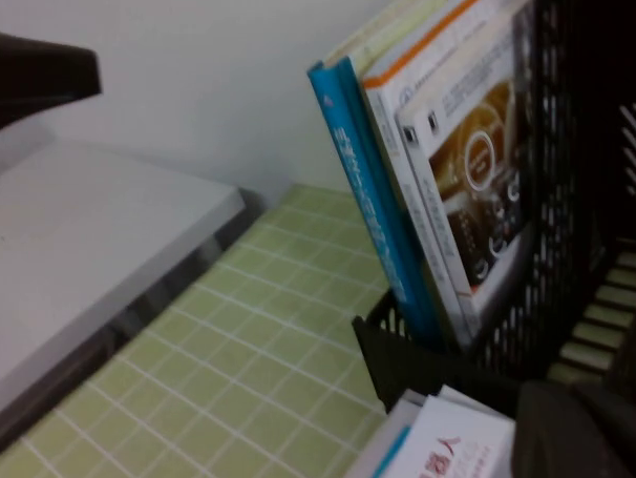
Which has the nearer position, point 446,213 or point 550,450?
point 550,450

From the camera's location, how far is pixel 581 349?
0.49 meters

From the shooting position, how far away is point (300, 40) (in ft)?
2.23

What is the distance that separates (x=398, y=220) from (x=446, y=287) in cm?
5.9

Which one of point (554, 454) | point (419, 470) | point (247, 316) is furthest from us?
point (247, 316)

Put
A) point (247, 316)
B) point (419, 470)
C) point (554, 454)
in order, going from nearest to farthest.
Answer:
point (554, 454)
point (419, 470)
point (247, 316)

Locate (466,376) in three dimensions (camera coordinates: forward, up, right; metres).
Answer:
(0.377, -0.081, 0.088)

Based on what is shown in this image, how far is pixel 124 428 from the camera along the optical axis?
0.59 metres

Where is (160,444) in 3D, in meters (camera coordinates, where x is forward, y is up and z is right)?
(0.559, -0.183, -0.140)

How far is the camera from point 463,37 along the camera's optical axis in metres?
0.39

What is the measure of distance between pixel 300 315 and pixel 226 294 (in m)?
0.11

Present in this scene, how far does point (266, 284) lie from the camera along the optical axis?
27.61 inches

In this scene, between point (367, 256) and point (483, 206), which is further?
point (367, 256)

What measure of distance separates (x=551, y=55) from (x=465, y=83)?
8.6cm

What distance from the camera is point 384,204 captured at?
39.6 centimetres

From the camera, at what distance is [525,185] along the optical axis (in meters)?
0.45

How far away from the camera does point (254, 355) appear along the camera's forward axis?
61.6cm

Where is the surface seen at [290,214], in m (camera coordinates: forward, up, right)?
(0.796, 0.030, -0.035)

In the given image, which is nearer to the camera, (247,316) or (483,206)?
(483,206)

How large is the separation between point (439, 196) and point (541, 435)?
29.2 centimetres

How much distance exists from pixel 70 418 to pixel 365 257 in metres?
0.34

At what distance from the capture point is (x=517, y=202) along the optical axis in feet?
1.46

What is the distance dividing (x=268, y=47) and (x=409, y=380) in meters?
0.44
